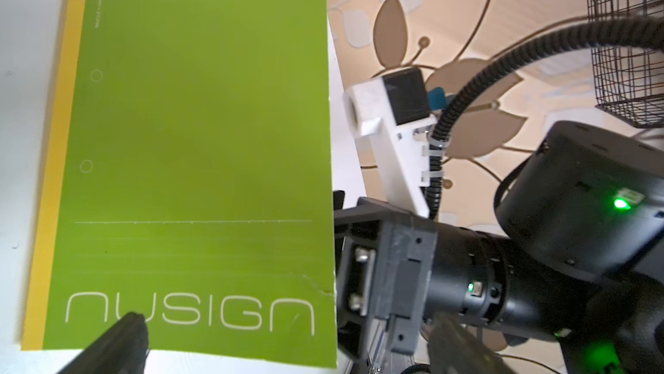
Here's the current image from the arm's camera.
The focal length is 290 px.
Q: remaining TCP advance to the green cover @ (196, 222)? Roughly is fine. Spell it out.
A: five centimetres
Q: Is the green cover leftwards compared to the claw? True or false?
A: true
